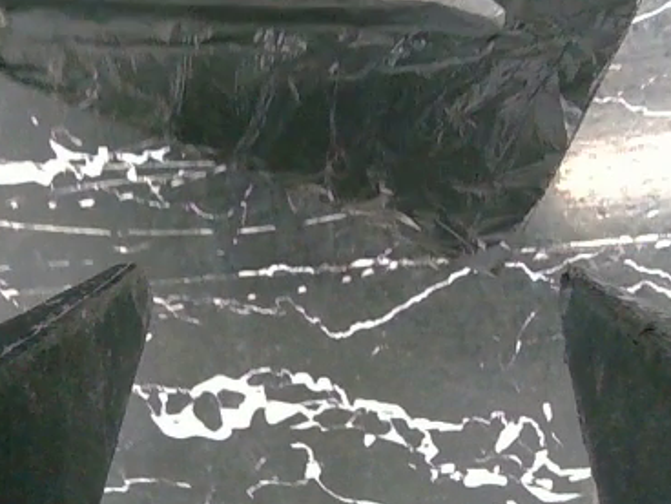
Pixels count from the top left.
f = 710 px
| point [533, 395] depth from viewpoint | 239 mm |
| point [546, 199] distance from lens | 210 mm |
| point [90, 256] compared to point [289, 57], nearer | point [289, 57] |
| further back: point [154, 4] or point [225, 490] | point [225, 490] |
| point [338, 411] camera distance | 252 mm |
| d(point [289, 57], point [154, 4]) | 42 mm |
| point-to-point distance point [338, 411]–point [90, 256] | 100 mm |
